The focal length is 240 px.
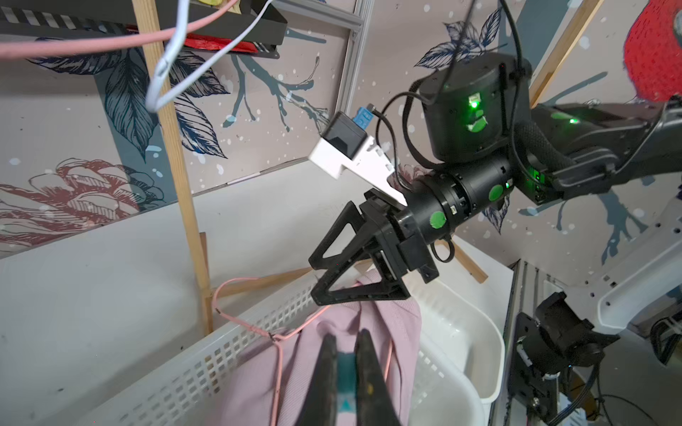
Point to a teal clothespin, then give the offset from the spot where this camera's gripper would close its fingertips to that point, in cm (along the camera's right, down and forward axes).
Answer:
(347, 372), offset (0.2, 0.0, -1.7)

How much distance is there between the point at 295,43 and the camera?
2.198ft

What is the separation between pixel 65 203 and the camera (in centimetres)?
44.5

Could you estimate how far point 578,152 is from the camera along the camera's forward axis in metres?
0.189

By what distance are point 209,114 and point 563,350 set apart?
2.720ft

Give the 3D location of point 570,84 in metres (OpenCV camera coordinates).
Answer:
(0.514, -0.257, 0.530)

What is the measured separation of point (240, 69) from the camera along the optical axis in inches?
23.66

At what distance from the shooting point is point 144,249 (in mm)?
450

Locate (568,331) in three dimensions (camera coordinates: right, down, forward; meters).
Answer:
(0.359, 0.180, 0.374)

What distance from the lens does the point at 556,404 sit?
39.2 cm

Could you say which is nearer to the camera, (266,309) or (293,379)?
(293,379)

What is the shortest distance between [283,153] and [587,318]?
815mm

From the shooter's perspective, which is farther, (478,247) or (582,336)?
(478,247)

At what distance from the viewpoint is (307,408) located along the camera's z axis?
0.062 m

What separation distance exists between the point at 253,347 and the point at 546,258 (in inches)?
30.77

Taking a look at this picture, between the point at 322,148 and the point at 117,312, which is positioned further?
the point at 117,312

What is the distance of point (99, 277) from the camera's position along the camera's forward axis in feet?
1.288

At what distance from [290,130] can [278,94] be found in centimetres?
12.4
